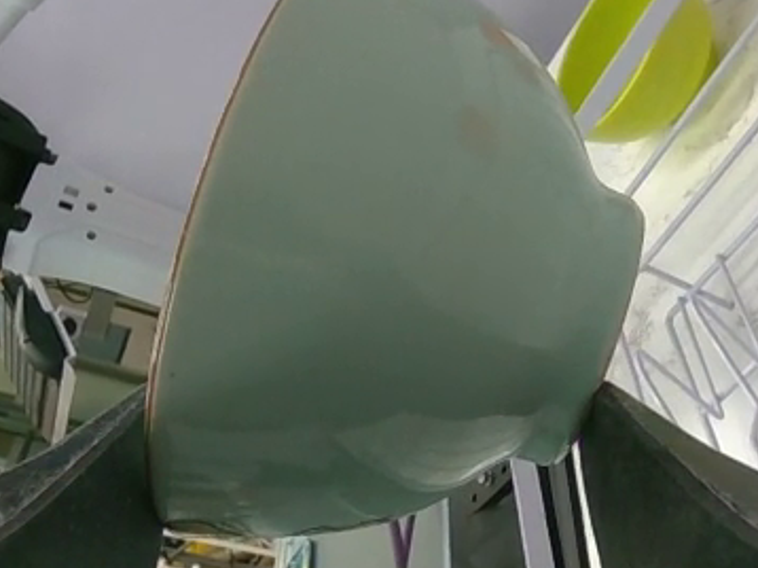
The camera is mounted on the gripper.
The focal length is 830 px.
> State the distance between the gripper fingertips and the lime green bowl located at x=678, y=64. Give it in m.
About 0.362 metres
